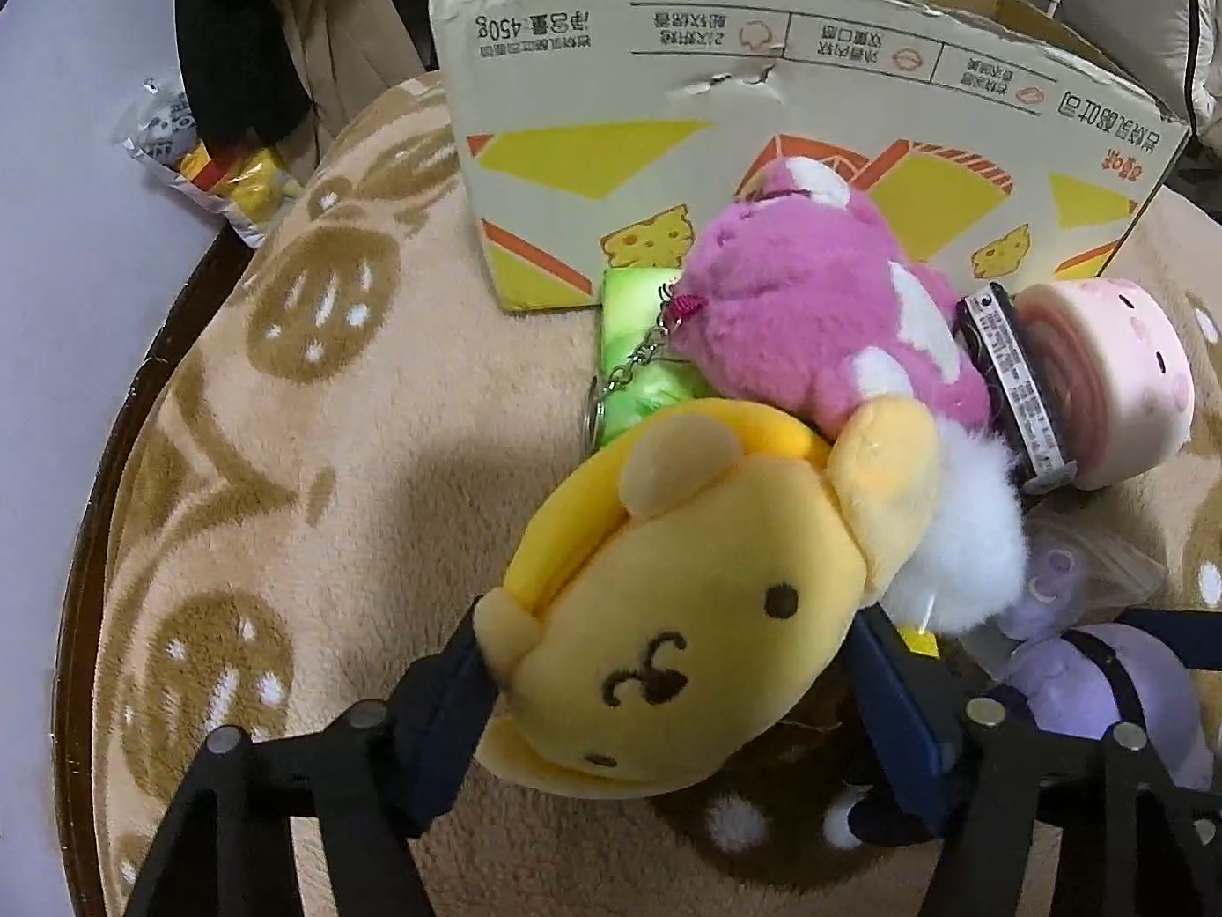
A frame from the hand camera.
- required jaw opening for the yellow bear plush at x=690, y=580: 5.5 cm.
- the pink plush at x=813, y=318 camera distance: 9.2 cm.
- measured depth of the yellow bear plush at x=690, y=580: 8.2 cm.
